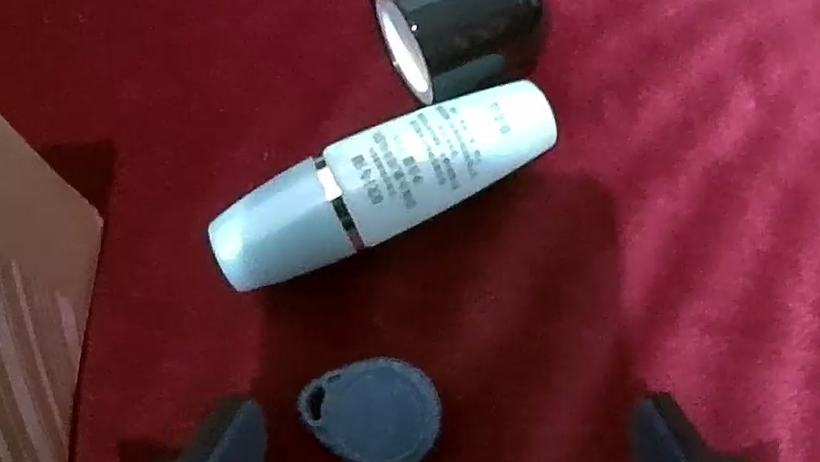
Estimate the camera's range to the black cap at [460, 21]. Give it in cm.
~12.9 centimeters.
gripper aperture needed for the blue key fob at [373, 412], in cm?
~3.0 centimeters.
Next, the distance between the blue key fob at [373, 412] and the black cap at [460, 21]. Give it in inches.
~3.7 inches.
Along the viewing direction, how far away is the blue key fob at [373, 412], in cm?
~12.4 centimeters.
